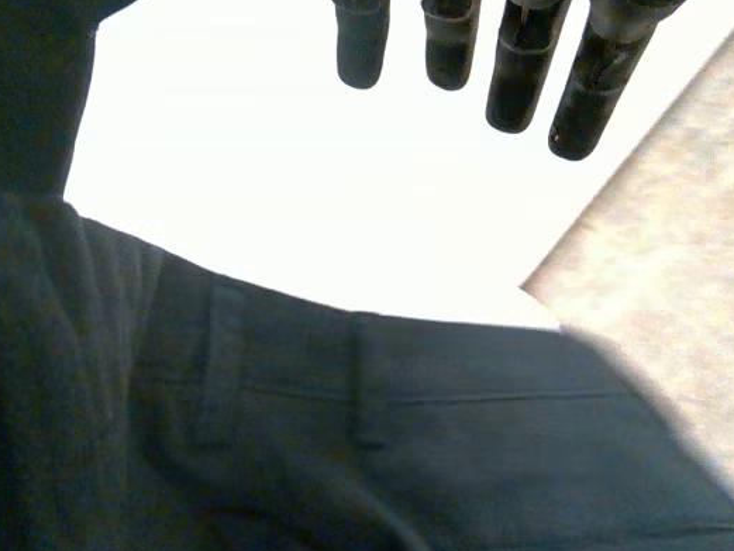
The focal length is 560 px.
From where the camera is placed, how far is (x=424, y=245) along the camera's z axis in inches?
31.13

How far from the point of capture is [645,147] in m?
0.817

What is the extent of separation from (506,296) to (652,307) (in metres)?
0.188

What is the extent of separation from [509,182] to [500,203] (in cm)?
3.2

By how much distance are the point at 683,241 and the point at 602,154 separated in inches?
6.64

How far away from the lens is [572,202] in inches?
33.14

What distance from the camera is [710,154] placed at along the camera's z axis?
29.13 inches

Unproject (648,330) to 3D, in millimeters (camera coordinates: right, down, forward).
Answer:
(366, 72, 736)

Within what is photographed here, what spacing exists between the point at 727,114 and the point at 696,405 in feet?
1.231

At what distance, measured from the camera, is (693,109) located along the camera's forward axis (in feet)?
2.542

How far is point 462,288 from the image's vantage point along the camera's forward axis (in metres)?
0.745

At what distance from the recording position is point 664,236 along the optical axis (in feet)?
2.484

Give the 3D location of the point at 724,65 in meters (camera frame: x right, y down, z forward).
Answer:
(0.475, -0.279, 0.758)

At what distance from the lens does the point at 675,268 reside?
733 millimetres

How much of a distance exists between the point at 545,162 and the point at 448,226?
0.524ft

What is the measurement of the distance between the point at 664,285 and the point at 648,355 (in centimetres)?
9.5

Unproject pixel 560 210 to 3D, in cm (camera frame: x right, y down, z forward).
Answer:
(28.7, -9.6, 84.2)

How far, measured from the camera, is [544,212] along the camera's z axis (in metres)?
0.833
